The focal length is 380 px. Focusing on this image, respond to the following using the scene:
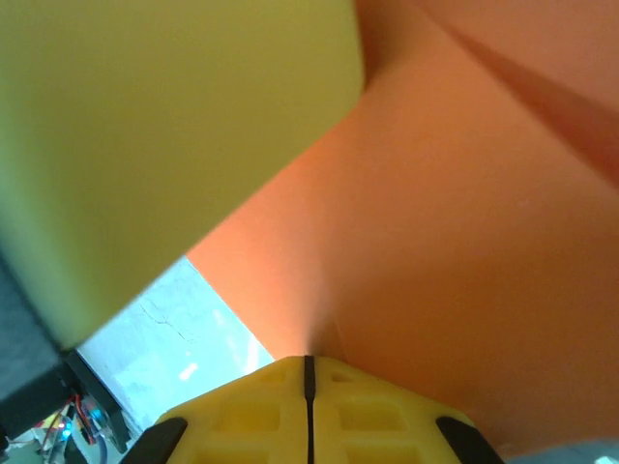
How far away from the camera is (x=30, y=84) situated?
2.3 cm

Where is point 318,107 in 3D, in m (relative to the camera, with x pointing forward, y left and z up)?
(0.041, -0.001, 0.014)

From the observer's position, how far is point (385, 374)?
7.8cm

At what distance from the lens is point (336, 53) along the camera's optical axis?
4.1 cm

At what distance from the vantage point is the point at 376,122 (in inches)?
2.19

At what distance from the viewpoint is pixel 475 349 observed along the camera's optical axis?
0.201ft

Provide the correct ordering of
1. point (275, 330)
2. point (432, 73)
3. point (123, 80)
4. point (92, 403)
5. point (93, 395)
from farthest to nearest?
point (92, 403)
point (93, 395)
point (275, 330)
point (432, 73)
point (123, 80)

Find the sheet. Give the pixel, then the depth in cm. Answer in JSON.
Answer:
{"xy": [464, 242], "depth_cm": 5.5}

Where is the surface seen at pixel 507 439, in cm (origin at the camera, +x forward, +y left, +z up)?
(6.4, -3.5, -3.5)

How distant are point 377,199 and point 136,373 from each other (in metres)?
0.212

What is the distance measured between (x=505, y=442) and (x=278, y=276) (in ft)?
0.178

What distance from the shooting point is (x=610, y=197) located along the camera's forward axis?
0.138ft

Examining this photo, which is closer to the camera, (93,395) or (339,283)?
(339,283)

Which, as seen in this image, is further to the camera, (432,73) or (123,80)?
(432,73)

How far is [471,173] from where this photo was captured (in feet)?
0.166

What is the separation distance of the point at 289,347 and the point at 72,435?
0.402m

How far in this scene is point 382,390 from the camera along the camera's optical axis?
0.072 m
